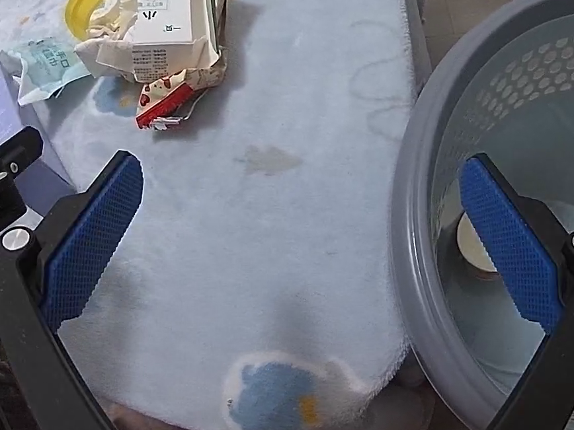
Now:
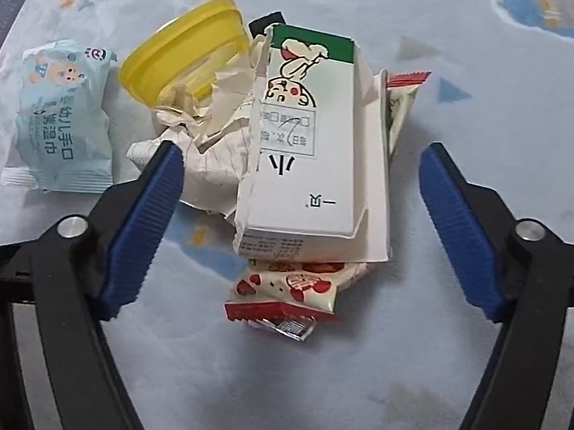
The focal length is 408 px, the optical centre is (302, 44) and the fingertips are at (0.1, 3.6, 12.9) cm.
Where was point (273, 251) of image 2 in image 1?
[151, 63]
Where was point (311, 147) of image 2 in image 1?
[165, 5]
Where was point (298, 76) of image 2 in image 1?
out of view
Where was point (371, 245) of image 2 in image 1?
[211, 55]
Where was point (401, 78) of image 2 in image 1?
out of view
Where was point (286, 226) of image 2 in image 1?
[153, 41]
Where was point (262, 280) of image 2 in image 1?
[151, 87]
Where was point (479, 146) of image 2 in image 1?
[291, 4]
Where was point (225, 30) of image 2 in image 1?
out of view
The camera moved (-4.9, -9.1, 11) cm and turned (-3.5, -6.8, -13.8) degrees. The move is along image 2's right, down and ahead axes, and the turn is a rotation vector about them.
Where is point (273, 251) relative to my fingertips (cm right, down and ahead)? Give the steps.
Same point in image 1: (151, 63)
Lens distortion: too large to triangulate
Depth by eye: about 12.5 cm
Right of the camera: about -1.0 cm
Down from the camera: about 7.0 cm
From the fingertips = (right, down, depth) - fingertips = (-1.0, 7.0, 12.5) - (0.1, 3.6, 12.9) = (-1.1, 3.4, -0.4) cm
Is that point where the fingertips would close? no
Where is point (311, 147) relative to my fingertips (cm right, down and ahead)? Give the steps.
Same point in image 1: (165, 5)
Lens distortion: small
Corrected for the turn = (165, 5) rotated by (3.5, 6.8, 13.8) degrees = (231, -44)
Disparity in y = -44 - 147 = -191 px
Pixels from centre = -44 - 44 = -88 px
Depth = (focal length * move down - pixels from centre * move ahead) / disparity = (408 * (-9.1) - (-88) * 11) / (-191) = (-3712.8 - (-968)) / (-191) = -2744.8 / (-191) = 14.4 cm
Right of the camera = (x - centre x) * depth / focal length = (311 - 302) * 14.4 / 408 = 0.3 cm
Down from the camera = (y - centre y) * depth / focal length = (147 - 44) * 14.4 / 408 = 3.6 cm
From the fingertips = (right, down, depth) - fingertips = (0.3, 3.6, 14.4) - (0.1, 3.6, 12.9) = (0.2, 0.0, 1.5) cm
Is that point where the fingertips would close? maybe
